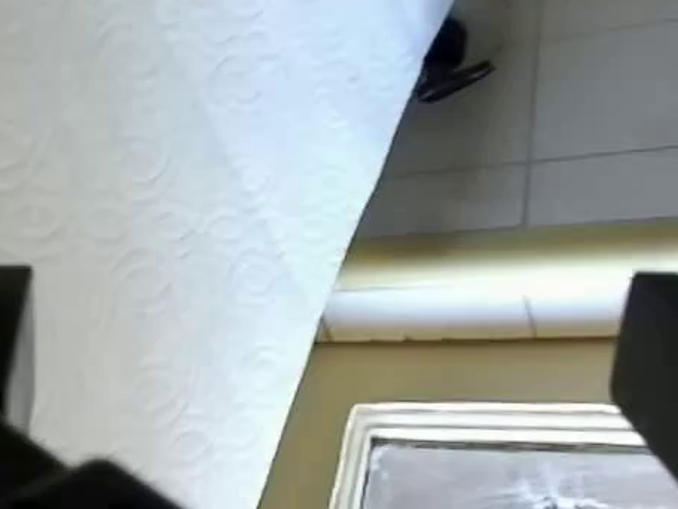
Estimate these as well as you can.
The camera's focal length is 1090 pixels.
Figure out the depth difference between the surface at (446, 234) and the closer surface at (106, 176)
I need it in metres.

Approx. 0.261 meters

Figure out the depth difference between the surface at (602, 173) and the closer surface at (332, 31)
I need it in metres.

Approx. 0.102 meters

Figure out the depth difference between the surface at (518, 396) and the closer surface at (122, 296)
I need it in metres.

Approx. 0.251 meters

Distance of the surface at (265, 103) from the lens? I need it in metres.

Approx. 0.419 meters

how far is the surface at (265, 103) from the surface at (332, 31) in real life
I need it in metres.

Approx. 0.074 meters

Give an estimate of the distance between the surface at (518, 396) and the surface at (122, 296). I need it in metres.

Approx. 0.298 meters

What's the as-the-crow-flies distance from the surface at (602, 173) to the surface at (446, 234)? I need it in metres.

Approx. 0.081 meters

